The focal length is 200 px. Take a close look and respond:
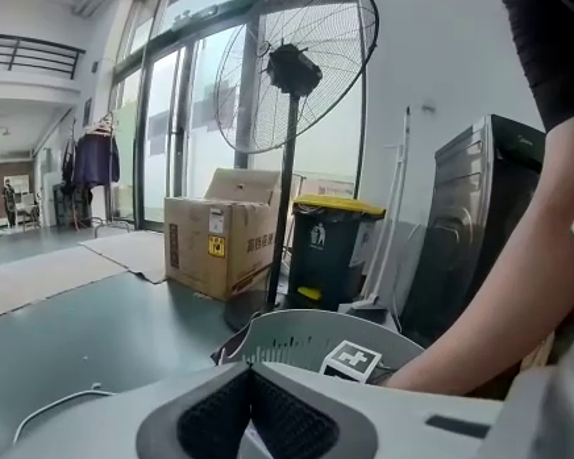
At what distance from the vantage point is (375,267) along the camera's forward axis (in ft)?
3.161

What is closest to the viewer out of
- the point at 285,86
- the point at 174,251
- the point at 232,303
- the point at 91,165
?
the point at 285,86

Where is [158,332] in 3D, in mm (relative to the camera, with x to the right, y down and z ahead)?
(-460, 367, 558)

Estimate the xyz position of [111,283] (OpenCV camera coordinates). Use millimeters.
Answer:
(-963, 269, 801)

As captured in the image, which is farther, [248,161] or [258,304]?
[248,161]

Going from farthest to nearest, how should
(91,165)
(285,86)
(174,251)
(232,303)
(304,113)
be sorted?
1. (91,165)
2. (304,113)
3. (174,251)
4. (232,303)
5. (285,86)

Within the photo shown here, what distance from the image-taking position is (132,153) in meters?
2.152

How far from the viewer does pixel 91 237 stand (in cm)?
163.1

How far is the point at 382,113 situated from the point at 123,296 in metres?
1.733

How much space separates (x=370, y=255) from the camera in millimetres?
1074

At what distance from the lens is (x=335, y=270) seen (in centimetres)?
93.4

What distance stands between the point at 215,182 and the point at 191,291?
2.454 feet

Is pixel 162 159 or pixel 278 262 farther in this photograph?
pixel 162 159

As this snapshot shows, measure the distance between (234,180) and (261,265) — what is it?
1.843 ft

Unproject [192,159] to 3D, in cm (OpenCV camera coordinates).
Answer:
(-93.4, -75.3, 188.6)

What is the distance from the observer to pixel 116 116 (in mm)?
2237

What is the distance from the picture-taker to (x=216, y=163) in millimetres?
1811

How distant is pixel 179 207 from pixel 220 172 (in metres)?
0.489

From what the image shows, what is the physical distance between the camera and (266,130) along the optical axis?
1.644 meters

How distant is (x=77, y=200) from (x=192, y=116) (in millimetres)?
2213

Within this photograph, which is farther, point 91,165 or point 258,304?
point 91,165

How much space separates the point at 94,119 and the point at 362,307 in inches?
156.24

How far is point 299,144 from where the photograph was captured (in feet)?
5.159
